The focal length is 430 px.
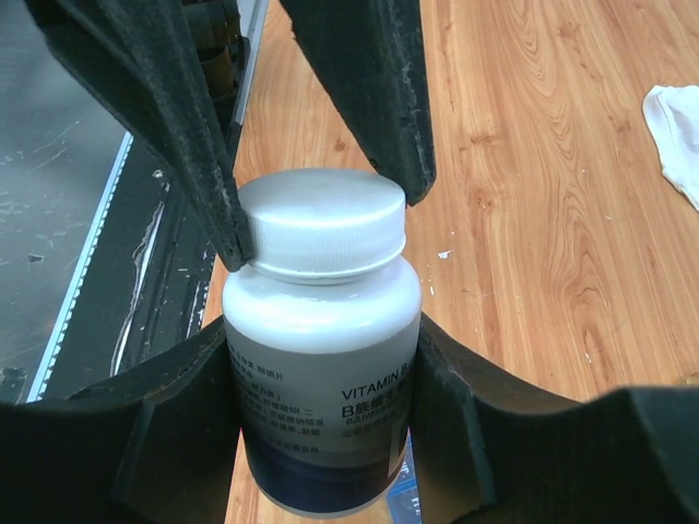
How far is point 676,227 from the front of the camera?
453 mm

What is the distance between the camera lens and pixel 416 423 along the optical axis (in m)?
0.117

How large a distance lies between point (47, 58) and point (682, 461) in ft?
2.259

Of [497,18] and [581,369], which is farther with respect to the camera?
[497,18]

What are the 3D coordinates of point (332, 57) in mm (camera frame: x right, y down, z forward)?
(-3, -46, 96)

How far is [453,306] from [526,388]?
1.085 ft

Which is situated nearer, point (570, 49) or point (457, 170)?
point (457, 170)

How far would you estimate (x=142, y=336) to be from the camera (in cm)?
37.4

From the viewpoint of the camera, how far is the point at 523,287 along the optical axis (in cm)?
41.3

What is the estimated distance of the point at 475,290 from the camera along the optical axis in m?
0.410

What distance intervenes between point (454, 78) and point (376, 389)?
21.29 inches

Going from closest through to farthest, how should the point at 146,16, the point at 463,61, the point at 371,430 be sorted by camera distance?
the point at 146,16 → the point at 371,430 → the point at 463,61

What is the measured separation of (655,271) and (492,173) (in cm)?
19.3

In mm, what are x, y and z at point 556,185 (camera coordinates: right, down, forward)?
(235, -83, 473)

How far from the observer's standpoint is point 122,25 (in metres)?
0.065

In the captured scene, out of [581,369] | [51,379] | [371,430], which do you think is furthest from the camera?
[581,369]

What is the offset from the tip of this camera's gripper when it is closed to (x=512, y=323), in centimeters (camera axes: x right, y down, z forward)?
(16.2, 4.1, 24.7)

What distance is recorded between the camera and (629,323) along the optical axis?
0.400 metres

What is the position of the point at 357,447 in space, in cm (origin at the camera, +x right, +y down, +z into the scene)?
(0.3, 4.6, 10.3)

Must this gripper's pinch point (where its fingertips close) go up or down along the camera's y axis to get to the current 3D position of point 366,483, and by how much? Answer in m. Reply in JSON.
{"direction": "down", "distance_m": 0.039}

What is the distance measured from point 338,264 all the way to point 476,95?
523 millimetres

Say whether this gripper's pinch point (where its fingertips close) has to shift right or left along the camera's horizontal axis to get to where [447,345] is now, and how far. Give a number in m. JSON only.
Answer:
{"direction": "right", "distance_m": 0.031}

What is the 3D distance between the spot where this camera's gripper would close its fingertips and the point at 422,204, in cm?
32.6

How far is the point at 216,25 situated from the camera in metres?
0.400

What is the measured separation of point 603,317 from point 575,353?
51 millimetres

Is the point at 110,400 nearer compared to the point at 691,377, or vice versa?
the point at 110,400

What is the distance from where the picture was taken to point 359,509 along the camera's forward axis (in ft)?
0.379
